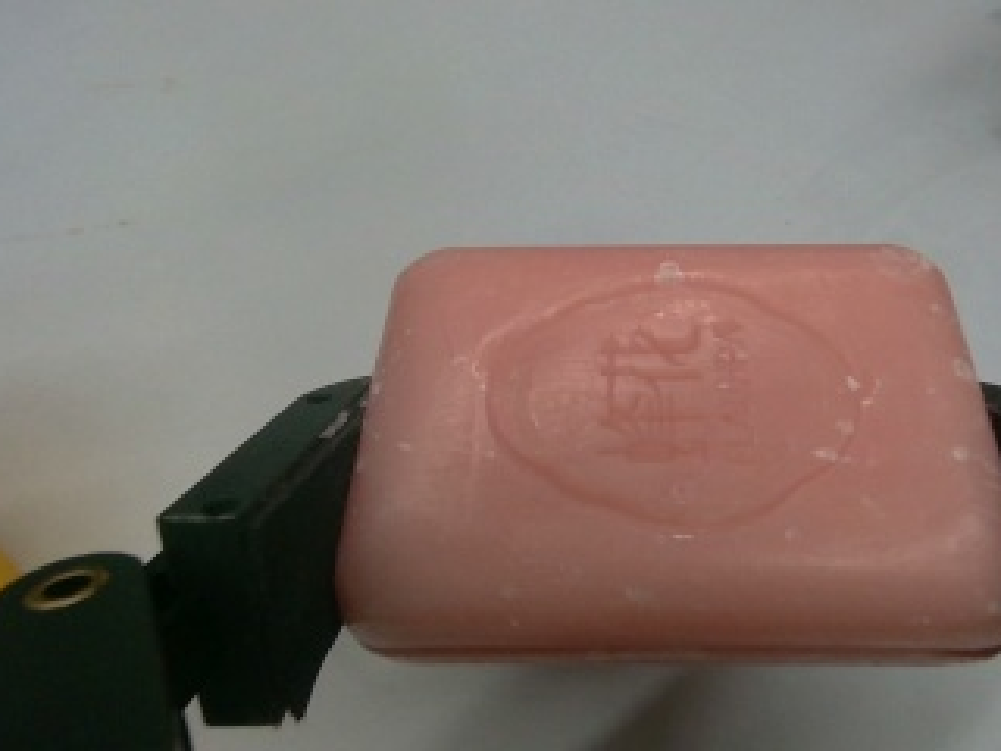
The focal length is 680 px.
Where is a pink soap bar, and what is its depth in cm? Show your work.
Position in the image: (677, 477)
Endpoints: (361, 455), (996, 455)
Span in pixels = 996 − 361 = 635 px
Real span ≈ 7.1 cm
Distance from the camera = focal length × real span / span in pixels = 680 × 7.1 / 635 = 7.6 cm
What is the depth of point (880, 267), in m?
0.087
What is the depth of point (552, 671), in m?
0.131
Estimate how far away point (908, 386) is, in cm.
7.8
